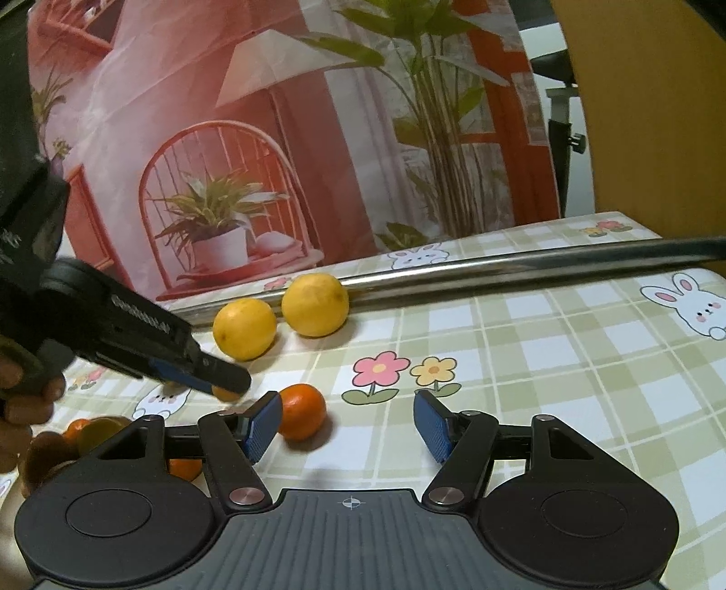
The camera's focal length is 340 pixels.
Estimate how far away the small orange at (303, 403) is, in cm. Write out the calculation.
Physical size ≈ 3.6 cm
Endpoints: (302, 442), (304, 383)
Apparent size = √((304 − 302)² + (442 − 383)²) = 59 px
Depth = focal length × physical size ÷ apparent size = 340 × 3.6 ÷ 59 = 20.7 cm
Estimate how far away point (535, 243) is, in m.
0.35
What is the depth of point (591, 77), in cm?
29.4
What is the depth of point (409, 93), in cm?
51.3
